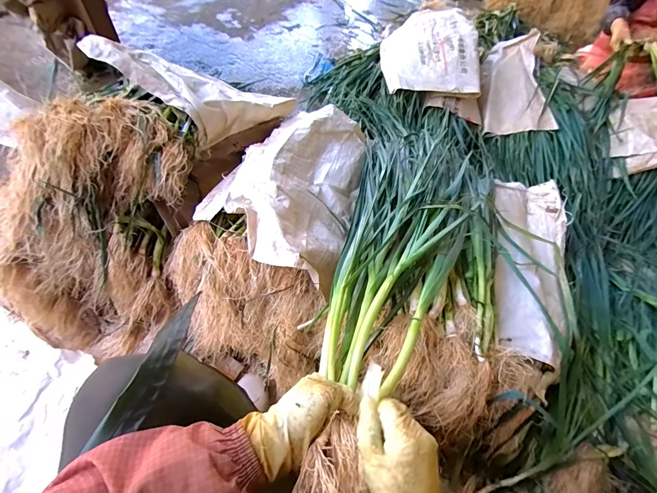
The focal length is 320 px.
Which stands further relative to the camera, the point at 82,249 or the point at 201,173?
the point at 201,173

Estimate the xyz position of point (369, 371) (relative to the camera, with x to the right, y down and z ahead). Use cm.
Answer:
(4.5, 13.6, 35.2)

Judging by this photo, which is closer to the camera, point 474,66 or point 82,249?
point 82,249

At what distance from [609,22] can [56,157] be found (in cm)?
205.9

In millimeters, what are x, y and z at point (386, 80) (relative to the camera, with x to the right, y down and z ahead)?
(200, -567, 1109)

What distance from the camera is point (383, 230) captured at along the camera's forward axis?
0.589m

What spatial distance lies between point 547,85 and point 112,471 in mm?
1524

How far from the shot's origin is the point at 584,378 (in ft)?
2.368

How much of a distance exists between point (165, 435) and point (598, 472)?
790 mm

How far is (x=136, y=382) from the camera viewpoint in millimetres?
323

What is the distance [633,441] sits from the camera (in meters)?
0.648

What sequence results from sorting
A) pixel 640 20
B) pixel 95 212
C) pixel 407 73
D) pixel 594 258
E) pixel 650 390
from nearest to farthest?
pixel 95 212, pixel 650 390, pixel 594 258, pixel 407 73, pixel 640 20

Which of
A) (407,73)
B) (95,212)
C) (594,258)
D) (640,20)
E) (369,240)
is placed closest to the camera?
(369,240)

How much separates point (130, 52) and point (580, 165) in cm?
133.0

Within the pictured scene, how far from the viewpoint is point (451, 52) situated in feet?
3.587

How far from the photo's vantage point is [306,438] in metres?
0.320

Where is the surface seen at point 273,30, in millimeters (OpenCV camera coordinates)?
(-315, -1229, 1840)

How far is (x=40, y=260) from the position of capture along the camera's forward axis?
2.031 feet

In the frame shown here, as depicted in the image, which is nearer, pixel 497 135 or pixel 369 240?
pixel 369 240

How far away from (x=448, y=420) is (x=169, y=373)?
39.5 cm

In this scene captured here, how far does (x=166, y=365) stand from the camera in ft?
1.176

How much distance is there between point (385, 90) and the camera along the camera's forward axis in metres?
1.128

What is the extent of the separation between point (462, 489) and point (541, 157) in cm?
99.3
